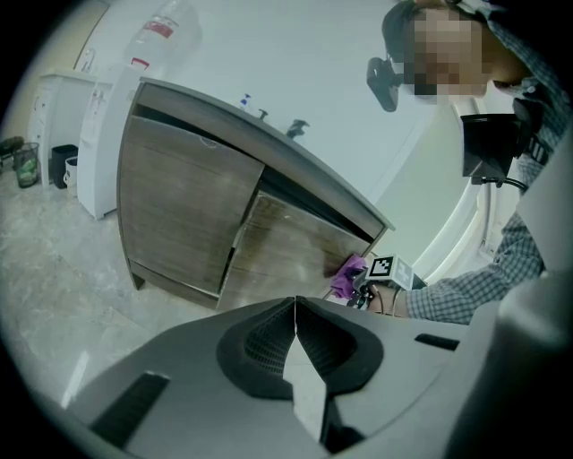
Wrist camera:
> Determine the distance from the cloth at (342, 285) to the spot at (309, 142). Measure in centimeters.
Approx. 69.7cm.
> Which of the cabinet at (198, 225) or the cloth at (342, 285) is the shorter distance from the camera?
The cabinet.
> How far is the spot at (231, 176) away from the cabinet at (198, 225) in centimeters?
Approx. 15.3cm.
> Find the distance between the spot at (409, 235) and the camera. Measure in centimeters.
Approx. 128.0cm.
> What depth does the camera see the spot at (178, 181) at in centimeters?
Approx. 24.4cm.
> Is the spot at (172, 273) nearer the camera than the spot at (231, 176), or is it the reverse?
The spot at (231, 176).
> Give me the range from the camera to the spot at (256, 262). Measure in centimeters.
Approx. 33.1cm.
